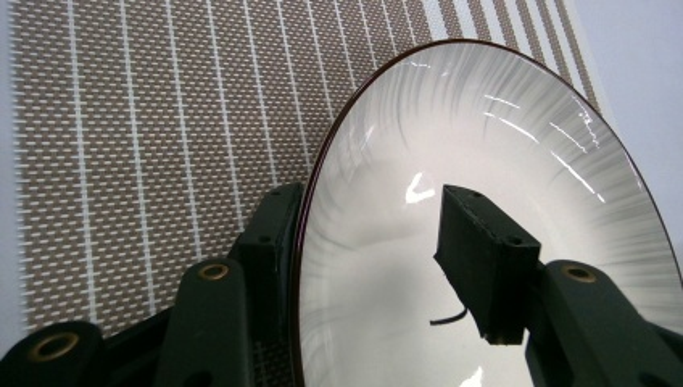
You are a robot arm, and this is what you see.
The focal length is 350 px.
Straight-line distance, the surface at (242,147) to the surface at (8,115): 5.7cm.
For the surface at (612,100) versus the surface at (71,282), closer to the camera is the surface at (71,282).
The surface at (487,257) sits 7.2cm from the camera.
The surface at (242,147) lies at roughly 11.1cm from the camera.
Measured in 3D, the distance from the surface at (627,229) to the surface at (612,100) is 12.1cm.
